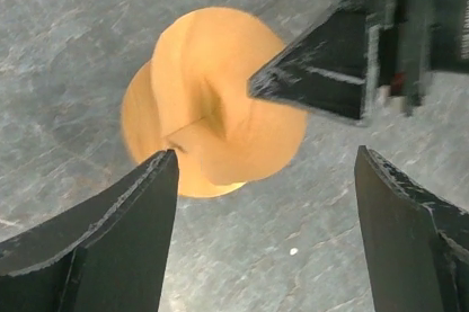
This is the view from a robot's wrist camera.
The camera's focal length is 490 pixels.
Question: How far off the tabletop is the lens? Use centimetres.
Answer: It's 49.0 cm up.

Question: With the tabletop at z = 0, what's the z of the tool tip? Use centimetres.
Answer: I'd estimate 35.9 cm.

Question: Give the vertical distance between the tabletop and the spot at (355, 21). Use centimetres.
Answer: Its height is 31.4 cm.

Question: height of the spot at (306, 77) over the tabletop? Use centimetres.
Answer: It's 27.6 cm up.

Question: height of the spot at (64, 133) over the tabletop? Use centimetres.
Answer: Its height is 0.0 cm.

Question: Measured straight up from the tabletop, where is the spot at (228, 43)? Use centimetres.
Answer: Its height is 21.1 cm.

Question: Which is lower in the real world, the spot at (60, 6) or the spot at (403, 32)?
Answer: It's the spot at (60, 6).

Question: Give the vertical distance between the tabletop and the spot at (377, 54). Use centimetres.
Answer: Its height is 31.5 cm.

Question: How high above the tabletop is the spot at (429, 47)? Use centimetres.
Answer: It's 33.3 cm up.

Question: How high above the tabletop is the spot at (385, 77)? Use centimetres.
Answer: It's 30.7 cm up.

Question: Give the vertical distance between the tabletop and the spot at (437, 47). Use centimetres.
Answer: It's 33.4 cm up.

